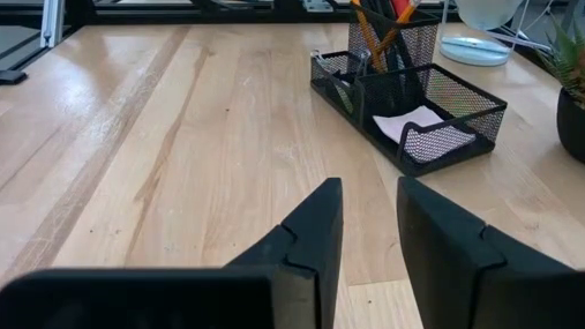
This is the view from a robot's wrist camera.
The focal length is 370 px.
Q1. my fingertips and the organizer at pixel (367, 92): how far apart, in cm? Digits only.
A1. 26.3

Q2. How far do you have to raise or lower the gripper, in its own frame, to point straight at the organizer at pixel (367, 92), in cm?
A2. down by 4.0

